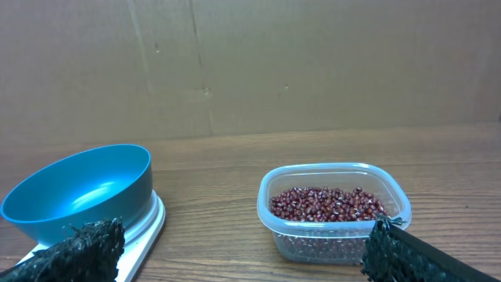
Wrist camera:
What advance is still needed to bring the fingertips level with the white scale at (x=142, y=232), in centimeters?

About 17.6cm

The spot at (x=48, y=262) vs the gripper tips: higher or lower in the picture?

Lower

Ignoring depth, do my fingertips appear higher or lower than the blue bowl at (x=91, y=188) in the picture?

Lower

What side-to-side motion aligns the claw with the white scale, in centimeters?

Left by 13.9cm

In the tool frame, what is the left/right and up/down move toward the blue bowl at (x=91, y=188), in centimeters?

Left by 24.4cm; down by 15.8cm

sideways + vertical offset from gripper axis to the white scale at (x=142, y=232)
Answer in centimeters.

Left by 13.9cm; down by 17.4cm

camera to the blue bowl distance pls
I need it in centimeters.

About 38.9cm

